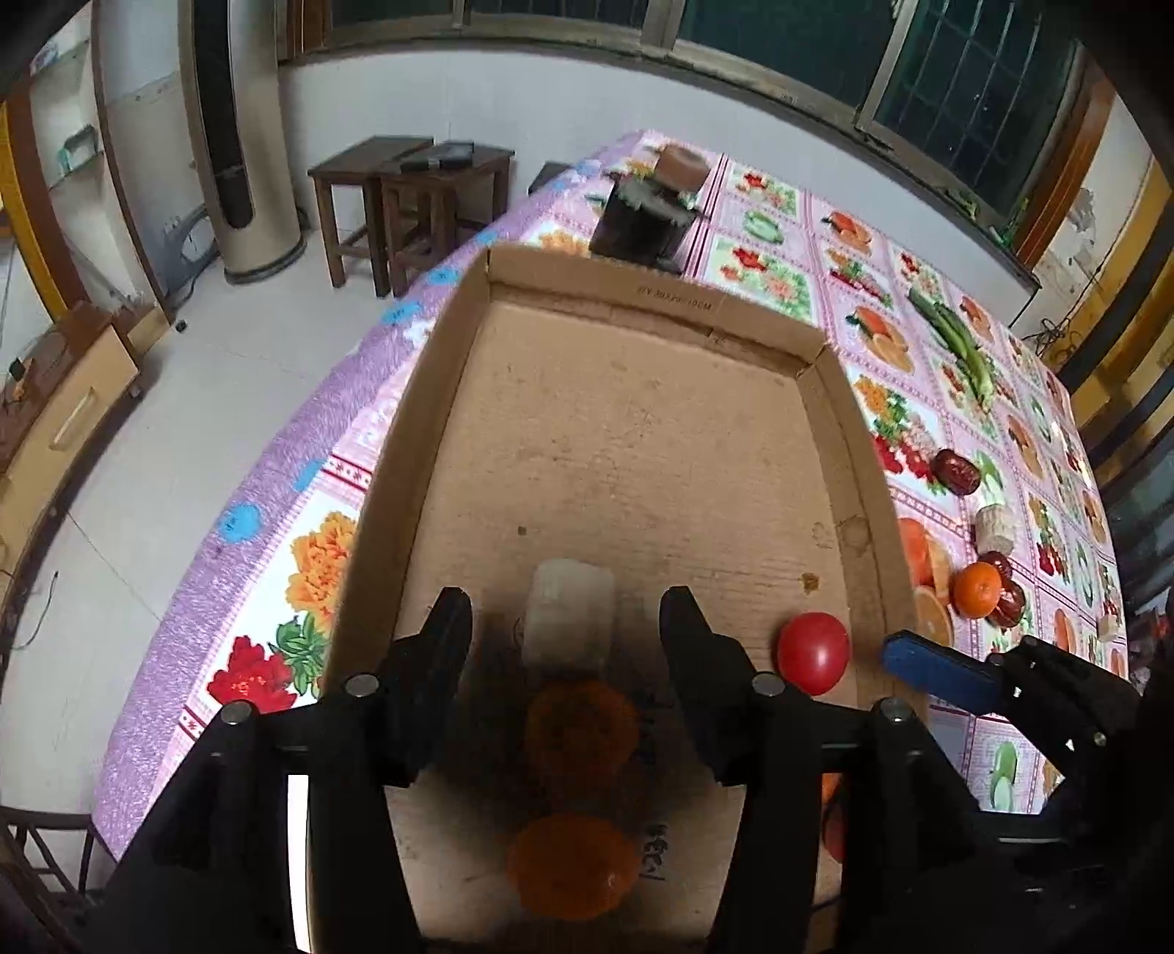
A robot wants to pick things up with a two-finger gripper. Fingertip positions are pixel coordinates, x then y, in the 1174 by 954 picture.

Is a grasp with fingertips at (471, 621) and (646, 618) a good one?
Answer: Yes

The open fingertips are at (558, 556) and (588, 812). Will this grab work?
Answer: Yes

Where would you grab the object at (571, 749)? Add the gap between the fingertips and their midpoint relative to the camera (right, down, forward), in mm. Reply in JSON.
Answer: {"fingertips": [[485, 685], [640, 674]], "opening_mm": 51, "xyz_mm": [0, 65, 136]}

